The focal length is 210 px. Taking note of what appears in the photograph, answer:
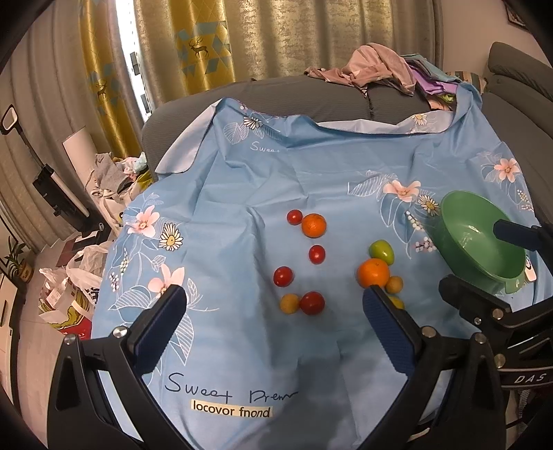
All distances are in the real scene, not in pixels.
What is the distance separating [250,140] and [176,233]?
0.350m

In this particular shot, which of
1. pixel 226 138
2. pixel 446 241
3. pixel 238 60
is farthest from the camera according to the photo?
pixel 238 60

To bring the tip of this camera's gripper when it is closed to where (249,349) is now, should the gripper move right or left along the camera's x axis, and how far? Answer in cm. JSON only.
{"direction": "left", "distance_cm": 3.4}

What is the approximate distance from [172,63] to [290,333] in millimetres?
1127

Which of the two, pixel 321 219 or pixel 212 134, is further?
pixel 212 134

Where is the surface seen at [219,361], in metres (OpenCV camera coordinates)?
(-0.072, 0.169, 0.220)

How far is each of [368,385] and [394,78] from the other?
80.0 cm

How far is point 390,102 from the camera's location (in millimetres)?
561

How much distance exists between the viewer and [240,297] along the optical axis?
286mm

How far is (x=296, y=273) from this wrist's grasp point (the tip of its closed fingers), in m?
0.185

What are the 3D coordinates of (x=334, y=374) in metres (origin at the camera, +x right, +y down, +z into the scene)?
(0.061, 0.157, 0.180)

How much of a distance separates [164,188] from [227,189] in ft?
0.618

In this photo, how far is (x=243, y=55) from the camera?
74.8cm

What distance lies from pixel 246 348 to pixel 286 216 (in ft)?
0.757

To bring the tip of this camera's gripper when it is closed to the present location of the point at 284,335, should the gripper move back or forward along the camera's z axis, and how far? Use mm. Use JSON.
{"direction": "forward", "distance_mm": 110}

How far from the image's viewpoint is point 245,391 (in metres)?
0.190

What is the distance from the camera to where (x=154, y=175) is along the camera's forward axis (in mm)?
598

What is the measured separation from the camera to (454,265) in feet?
0.774

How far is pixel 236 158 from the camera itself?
54.6 centimetres

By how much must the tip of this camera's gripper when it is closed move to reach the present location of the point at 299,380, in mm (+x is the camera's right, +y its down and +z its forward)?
(24, 127, 49)

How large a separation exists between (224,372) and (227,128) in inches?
22.40

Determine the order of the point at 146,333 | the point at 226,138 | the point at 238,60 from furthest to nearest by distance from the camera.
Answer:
the point at 238,60, the point at 226,138, the point at 146,333

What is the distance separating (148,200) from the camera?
1.559 ft

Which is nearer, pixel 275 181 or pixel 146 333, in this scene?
pixel 146 333

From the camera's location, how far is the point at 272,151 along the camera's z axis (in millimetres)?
594

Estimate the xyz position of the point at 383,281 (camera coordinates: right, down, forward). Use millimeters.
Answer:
(143, 74, 252)

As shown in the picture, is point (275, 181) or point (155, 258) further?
point (275, 181)
